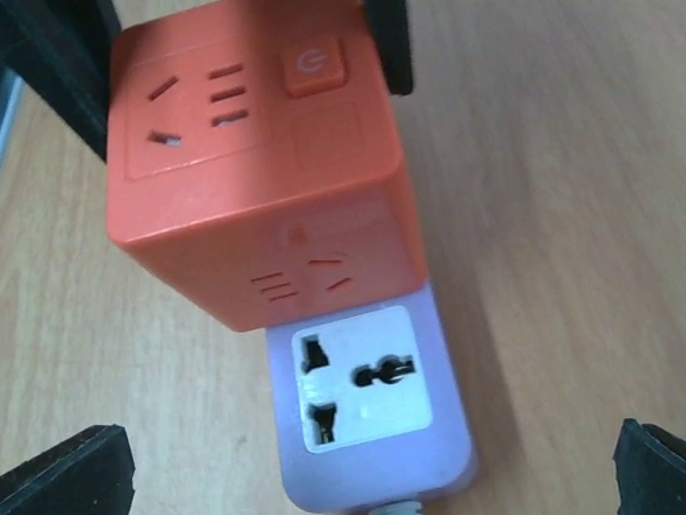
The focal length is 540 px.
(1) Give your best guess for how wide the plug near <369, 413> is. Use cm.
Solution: 4.9
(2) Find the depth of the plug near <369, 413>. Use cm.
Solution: 13.9
